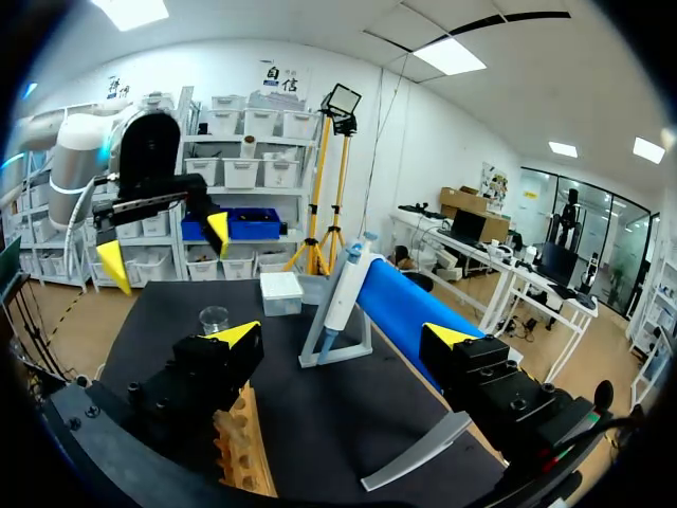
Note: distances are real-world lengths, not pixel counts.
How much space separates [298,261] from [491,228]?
2.599 metres

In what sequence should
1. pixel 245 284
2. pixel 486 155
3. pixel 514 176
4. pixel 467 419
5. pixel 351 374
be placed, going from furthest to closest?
pixel 514 176
pixel 486 155
pixel 245 284
pixel 351 374
pixel 467 419

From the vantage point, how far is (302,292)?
0.567 meters

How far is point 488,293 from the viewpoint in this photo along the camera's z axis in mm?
2506

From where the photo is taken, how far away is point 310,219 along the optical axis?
1.820 metres

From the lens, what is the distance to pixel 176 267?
1547 mm

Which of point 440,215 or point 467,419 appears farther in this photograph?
point 440,215

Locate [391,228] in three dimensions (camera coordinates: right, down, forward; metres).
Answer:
(0.664, -0.269, 2.986)

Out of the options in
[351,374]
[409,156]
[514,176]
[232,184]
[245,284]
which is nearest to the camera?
[351,374]

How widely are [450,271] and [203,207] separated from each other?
2.964 meters

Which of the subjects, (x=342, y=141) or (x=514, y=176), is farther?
(x=514, y=176)

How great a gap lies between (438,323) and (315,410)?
28.2 centimetres

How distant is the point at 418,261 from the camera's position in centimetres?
262.3

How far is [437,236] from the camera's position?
6.171ft

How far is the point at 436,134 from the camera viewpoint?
2.761 m

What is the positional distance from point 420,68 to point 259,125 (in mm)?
2032

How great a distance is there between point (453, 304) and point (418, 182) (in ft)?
5.577

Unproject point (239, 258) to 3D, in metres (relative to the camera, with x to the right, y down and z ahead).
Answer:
(-0.997, 0.105, 1.991)

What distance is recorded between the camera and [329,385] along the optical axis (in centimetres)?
37.0

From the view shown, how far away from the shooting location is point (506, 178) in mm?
3789

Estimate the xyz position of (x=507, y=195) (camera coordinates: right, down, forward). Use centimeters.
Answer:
(378.5, -121.1, 402.8)

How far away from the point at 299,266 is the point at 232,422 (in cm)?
207.0

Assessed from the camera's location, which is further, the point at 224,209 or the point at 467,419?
the point at 224,209
